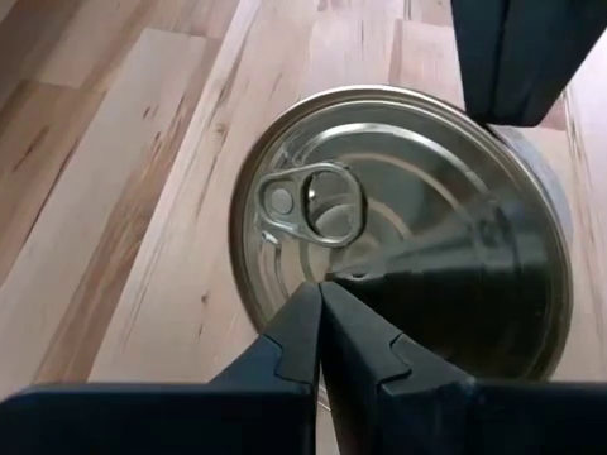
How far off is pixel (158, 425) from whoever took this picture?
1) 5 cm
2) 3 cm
2)
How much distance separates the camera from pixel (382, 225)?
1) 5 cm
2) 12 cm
2)
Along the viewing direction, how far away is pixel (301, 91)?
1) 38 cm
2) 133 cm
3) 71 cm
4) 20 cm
4)
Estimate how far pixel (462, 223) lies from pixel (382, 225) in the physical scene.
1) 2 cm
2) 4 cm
1)
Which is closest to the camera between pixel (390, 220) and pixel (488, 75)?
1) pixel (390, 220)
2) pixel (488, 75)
2)
